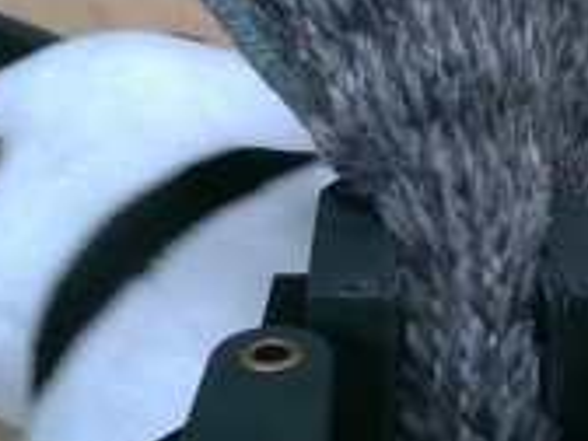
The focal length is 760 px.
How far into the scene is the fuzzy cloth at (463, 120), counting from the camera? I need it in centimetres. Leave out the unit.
8.3
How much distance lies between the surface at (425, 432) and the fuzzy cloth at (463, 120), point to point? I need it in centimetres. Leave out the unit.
3.4
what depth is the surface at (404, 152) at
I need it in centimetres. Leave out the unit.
8.4
